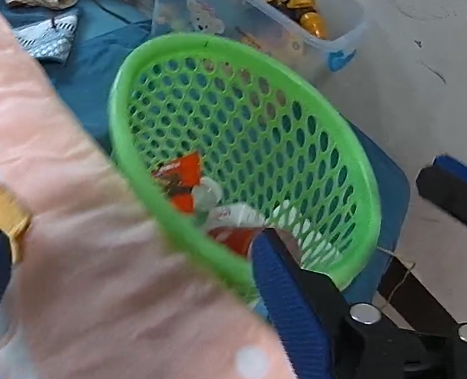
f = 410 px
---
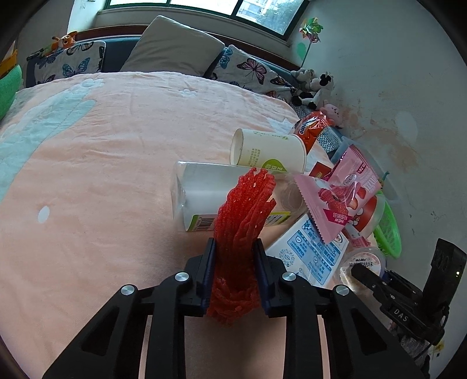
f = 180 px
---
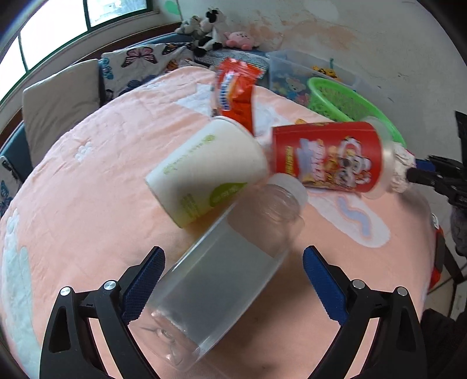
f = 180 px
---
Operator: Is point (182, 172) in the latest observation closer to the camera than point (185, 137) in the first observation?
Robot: Yes.
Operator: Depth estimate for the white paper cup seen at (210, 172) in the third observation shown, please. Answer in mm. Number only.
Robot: 125
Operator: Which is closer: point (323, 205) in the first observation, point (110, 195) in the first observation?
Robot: point (110, 195) in the first observation
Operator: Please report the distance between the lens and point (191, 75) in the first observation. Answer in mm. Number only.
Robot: 409
